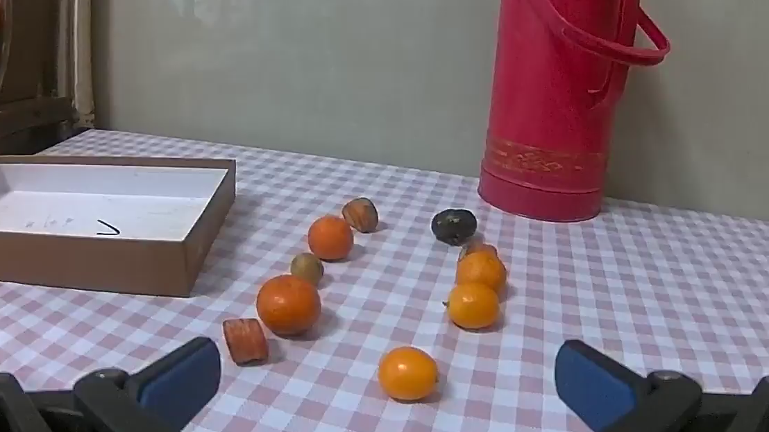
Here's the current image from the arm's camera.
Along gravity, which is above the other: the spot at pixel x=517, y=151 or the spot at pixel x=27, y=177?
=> the spot at pixel x=517, y=151
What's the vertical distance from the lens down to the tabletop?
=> 20.1 cm
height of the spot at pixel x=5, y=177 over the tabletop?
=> 2.7 cm
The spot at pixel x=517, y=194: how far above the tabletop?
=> 2.1 cm
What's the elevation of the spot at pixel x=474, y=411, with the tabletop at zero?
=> 0.0 cm
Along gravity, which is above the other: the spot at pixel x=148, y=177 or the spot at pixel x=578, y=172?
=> the spot at pixel x=578, y=172
